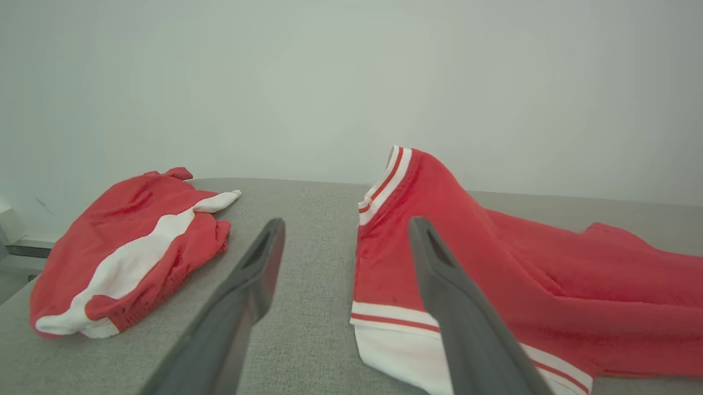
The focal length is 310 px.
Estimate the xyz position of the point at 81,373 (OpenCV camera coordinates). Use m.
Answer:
(-0.192, 0.125, 0.193)

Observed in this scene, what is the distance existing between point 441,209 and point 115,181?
0.78 m

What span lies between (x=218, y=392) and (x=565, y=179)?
782 mm

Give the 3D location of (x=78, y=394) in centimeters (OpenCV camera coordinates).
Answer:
(-18.4, 13.3, 18.1)

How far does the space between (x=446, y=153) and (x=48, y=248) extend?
1.04m

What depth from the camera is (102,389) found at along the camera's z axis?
185mm

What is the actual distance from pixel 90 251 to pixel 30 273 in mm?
696

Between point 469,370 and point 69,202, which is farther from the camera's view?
point 69,202

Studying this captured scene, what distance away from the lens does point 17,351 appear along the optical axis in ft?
0.67

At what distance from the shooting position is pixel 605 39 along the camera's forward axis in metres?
0.55

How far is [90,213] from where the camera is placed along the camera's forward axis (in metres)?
0.32

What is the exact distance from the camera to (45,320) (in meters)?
0.19

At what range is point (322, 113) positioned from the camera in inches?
24.70

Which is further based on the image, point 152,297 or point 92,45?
point 92,45

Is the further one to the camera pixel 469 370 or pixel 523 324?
pixel 523 324

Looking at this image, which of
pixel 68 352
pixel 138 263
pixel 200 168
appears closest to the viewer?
pixel 68 352

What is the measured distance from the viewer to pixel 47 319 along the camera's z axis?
0.636 ft

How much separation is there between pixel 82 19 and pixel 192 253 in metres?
0.63

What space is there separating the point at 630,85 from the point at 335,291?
0.70 metres

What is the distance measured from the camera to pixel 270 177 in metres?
0.68

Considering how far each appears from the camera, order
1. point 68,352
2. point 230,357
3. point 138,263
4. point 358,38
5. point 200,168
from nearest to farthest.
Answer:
point 230,357, point 68,352, point 138,263, point 358,38, point 200,168

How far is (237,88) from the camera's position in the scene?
2.010ft

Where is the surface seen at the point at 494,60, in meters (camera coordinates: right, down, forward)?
(0.265, -0.252, 0.576)
